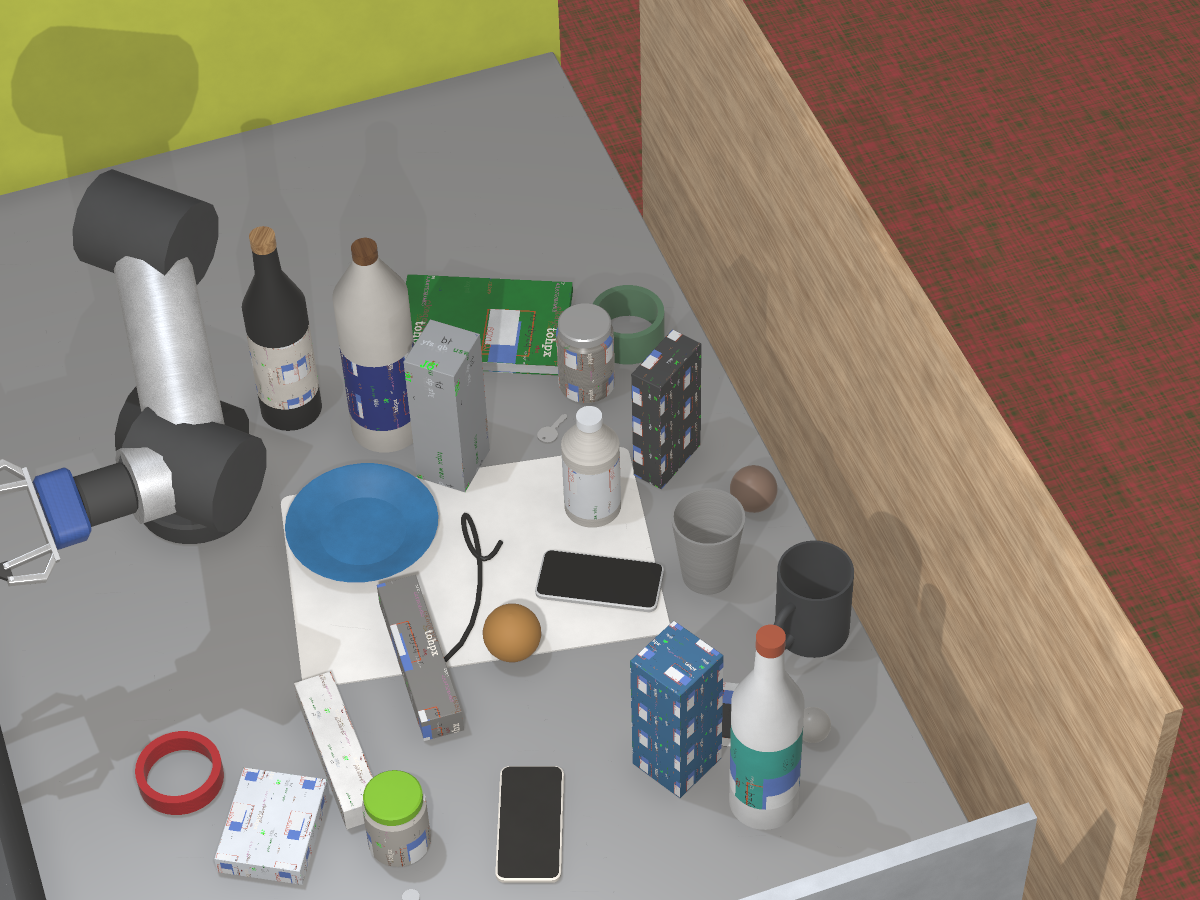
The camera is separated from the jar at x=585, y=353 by 10.5 feet.
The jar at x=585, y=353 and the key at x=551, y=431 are 0.4 feet apart.
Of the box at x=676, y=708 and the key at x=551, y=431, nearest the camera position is the box.
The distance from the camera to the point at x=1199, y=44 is 15.4 feet.
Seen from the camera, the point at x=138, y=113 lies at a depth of 11.5 feet.
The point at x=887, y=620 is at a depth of 11.2 feet.
